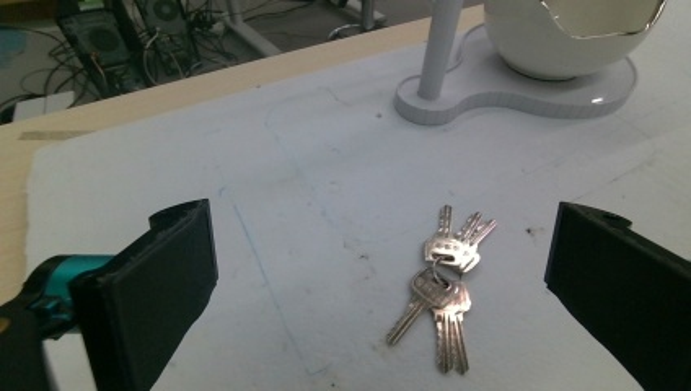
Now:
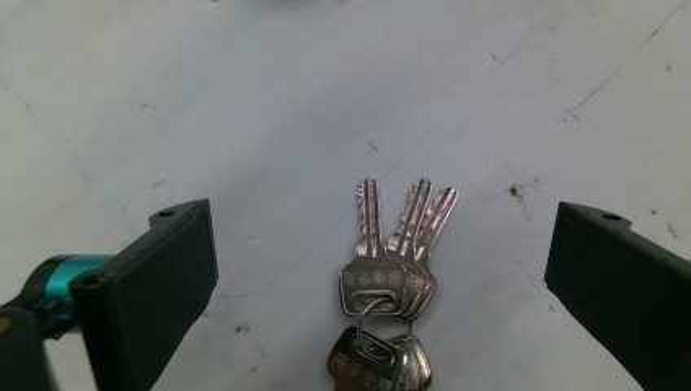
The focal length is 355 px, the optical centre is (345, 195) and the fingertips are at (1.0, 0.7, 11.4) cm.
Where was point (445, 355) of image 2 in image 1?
[480, 299]
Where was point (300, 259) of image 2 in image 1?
[403, 232]
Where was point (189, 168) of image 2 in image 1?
[351, 180]
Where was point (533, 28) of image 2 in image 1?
[546, 163]
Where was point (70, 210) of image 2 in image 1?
[285, 183]
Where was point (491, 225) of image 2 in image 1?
[514, 243]
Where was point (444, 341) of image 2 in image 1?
[480, 292]
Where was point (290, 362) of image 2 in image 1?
[388, 280]
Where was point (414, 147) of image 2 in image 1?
[474, 198]
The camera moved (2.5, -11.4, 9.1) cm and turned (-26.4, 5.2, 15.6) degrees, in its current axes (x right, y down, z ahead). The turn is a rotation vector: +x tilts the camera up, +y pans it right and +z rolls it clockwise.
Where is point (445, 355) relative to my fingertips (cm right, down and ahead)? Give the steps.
Match in image 1: (480, 299)
Lens distortion: small
Corrected for the turn = (480, 299) rotated by (26.4, -5.2, -15.6) degrees = (444, 99)
Disparity in y = 99 - 355 = -256 px
Pixels from centre = 99 - 195 = -96 px
Depth = (focal length * move down - pixels from centre * move ahead) / disparity = (355 * (-11.4) - (-96) * 9.1) / (-256) = (-4047 - (-873.6)) / (-256) = -3173.4 / (-256) = 12.4 cm
Right of the camera = (x - centre x) * depth / focal length = (445 - 345) * 12.4 / 355 = 3.5 cm
Down from the camera = (y - centre y) * depth / focal length = (355 - 195) * 12.4 / 355 = 5.6 cm
From the fingertips = (right, down, depth) - fingertips = (3.5, 5.6, 12.4) - (1.0, 0.7, 11.4) = (2.5, 4.9, 1.0) cm
Would the fingertips close on that exact spot? no
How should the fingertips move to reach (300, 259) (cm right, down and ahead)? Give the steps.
Match in image 1: (403, 232)
Lens distortion: small
Corrected for the turn = (403, 232) rotated by (26.4, -5.2, -15.6) degrees = (358, 51)
Disparity in y = 51 - 259 = -208 px
Pixels from centre = 51 - 195 = -144 px
Depth = (focal length * move down - pixels from centre * move ahead) / disparity = (355 * (-11.4) - (-144) * 9.1) / (-208) = (-4047 - (-1310.4)) / (-208) = -2736.6 / (-208) = 13.2 cm
Right of the camera = (x - centre x) * depth / focal length = (300 - 345) * 13.2 / 355 = -1.7 cm
Down from the camera = (y - centre y) * depth / focal length = (259 - 195) * 13.2 / 355 = 2.4 cm
From the fingertips = (right, down, depth) - fingertips = (-1.7, 2.4, 13.2) - (1.0, 0.7, 11.4) = (-2.7, 1.7, 1.8) cm
Would the fingertips close on that exact spot? no
